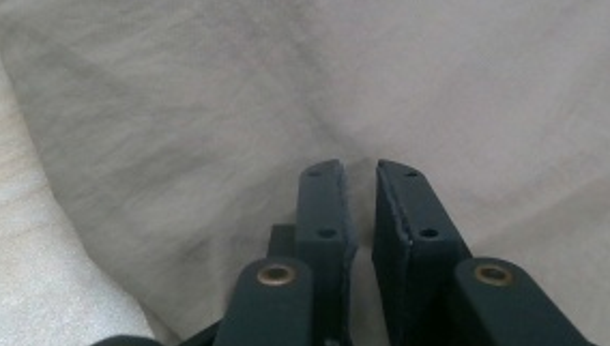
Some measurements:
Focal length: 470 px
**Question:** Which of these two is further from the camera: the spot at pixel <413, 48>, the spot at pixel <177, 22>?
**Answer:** the spot at pixel <413, 48>

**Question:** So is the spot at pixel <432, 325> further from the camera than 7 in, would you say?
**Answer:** no

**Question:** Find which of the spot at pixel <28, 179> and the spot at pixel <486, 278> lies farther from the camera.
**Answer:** the spot at pixel <28, 179>

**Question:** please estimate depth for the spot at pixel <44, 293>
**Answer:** 3.8 in

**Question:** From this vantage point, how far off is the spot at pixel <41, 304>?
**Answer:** 3.7 in

